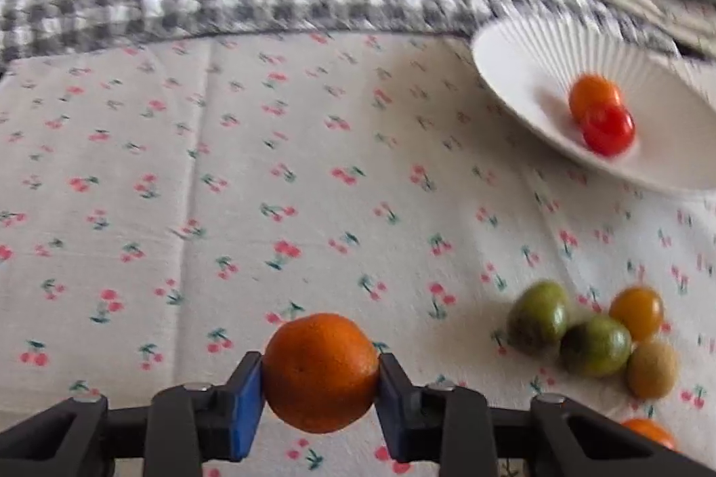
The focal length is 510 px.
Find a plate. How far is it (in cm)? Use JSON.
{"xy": [686, 152], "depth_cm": 29.1}
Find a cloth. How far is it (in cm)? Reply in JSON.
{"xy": [122, 228], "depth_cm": 24.9}
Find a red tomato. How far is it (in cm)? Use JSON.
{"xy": [607, 127], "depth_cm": 28.0}
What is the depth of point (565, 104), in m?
0.33
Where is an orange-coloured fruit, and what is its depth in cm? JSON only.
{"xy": [321, 366], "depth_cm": 13.1}
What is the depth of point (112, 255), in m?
0.24
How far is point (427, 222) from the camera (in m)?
0.26
